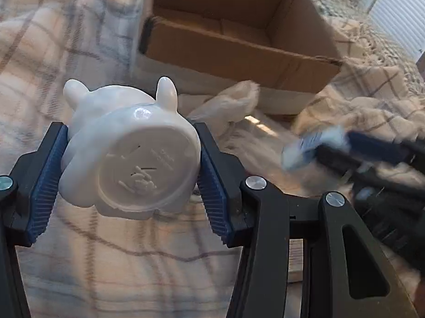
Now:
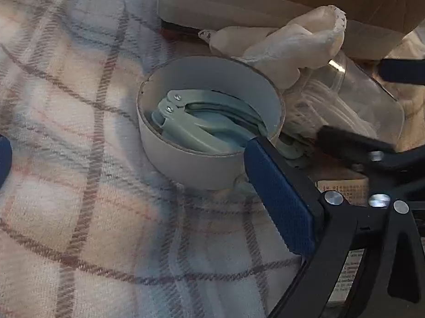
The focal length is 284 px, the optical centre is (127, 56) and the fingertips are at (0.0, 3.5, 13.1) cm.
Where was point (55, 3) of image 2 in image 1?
[60, 73]
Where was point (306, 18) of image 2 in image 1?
[232, 89]
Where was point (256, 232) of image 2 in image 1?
[200, 233]
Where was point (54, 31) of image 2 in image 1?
[61, 92]
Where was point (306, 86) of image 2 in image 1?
[232, 133]
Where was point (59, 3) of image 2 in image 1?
[62, 73]
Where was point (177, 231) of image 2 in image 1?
[148, 227]
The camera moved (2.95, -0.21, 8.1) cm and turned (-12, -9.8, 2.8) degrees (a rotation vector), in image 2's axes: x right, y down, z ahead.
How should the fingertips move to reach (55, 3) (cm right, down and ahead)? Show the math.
Same point in image 1: (60, 73)
Lens distortion: small
With the camera's turn undone = (60, 73) rotated by (12, 9.8, -2.8) degrees = (109, 15)
Parallax in x = 109 - 55 = 54 px
Pixels from centre = 109 - 127 = -18 px
Depth = (focal length × move right - pixels from centre × move ahead) / parallax = (284 × 2.95 - (-18) × 8.1) / 54 = (837.8 - (-145.8)) / 54 = 983.6 / 54 = 18.2 cm
Right of the camera ≈ -4.8 cm
Down from the camera ≈ -3.5 cm
Offset = (right, down, depth) - fingertips = (-4.8, -3.5, 18.2) - (0.0, 3.5, 13.1) = (-4.8, -7.0, 5.1) cm
Between the fingers? no
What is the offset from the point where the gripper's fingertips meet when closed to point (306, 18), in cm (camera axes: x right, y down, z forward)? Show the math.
Same point in image 1: (232, 89)
Lens distortion: too large to triangulate
Estimated depth ≈ 13.6 cm
Right of the camera ≈ 10.1 cm
Down from the camera ≈ -2.2 cm
Offset = (right, down, depth) - fingertips = (10.1, -2.2, 13.6) - (0.0, 3.5, 13.1) = (10.1, -5.7, 0.5) cm
Between the fingers? no
